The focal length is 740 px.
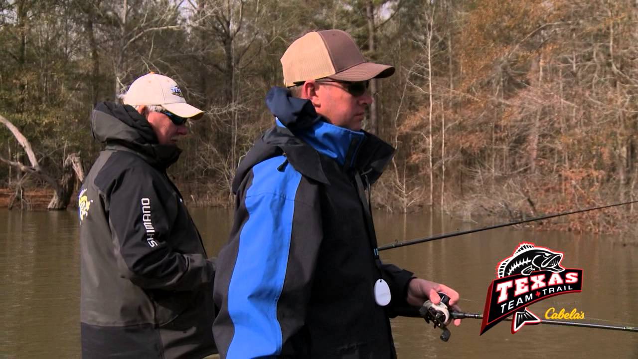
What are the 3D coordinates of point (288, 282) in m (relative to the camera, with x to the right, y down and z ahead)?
(-0.07, 0.24, 1.72)

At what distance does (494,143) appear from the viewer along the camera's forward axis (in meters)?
23.9

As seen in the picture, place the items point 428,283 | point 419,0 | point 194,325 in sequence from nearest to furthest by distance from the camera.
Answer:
point 428,283, point 194,325, point 419,0

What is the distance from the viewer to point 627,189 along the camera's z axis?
15133 millimetres

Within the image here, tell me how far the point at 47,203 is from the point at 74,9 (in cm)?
739

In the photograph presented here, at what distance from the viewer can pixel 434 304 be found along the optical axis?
2.22 meters

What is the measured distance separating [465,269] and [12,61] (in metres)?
20.0

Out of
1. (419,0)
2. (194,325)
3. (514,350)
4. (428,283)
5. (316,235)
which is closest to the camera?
(316,235)

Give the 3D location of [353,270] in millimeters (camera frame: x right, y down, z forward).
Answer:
(88, 231, 1868)

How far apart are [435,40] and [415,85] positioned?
2.56 m

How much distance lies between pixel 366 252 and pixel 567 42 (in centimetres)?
1621

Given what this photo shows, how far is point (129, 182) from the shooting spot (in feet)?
9.43

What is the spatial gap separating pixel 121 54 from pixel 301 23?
684cm

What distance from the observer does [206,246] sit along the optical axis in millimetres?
13523

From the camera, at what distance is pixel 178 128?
3217 millimetres

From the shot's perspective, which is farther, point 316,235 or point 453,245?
point 453,245

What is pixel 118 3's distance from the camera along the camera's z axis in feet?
86.6

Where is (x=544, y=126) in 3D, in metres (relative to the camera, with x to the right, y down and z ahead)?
(5.56, -1.30, 18.17)

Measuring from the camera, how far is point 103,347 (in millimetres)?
2855

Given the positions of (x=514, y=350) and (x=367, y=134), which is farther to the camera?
(x=514, y=350)

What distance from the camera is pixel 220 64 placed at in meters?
30.2

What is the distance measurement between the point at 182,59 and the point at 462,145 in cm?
1140
